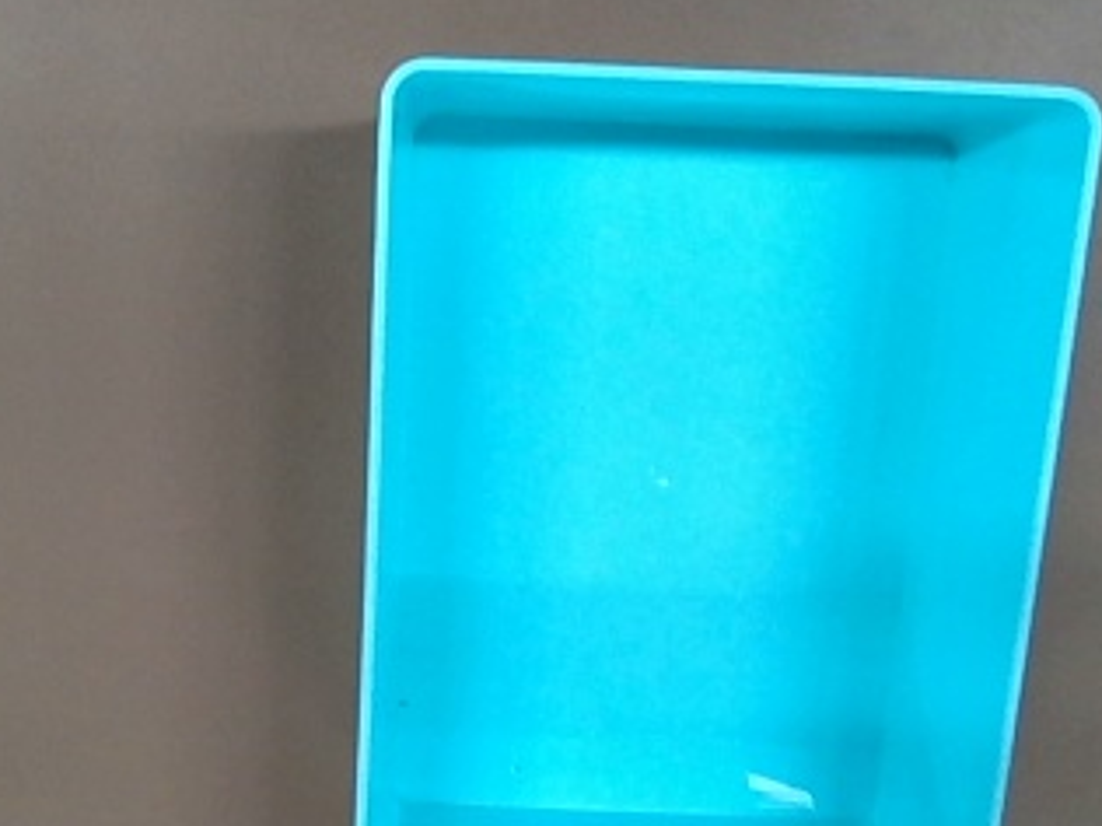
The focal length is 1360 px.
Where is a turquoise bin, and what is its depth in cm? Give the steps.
Location: (729, 334)
Edges: (369, 496), (1044, 524)
Apparent span = √((1044 − 369)² + (524 − 496)²) = 676 px
Physical span ≈ 26.7 cm
Depth = focal length × physical span / apparent span = 1360 × 26.7 / 676 = 53.7 cm
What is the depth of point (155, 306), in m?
0.575
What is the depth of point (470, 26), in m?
0.550
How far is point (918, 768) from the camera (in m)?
0.566
